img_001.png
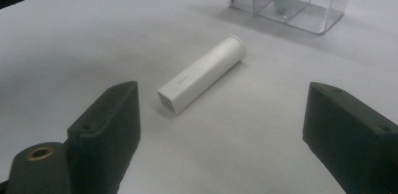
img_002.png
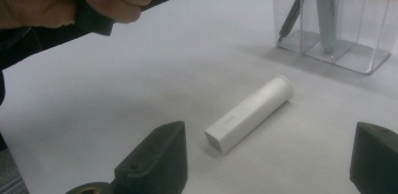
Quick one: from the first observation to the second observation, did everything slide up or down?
down
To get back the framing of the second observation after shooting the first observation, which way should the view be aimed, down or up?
up
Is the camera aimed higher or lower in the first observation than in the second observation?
lower
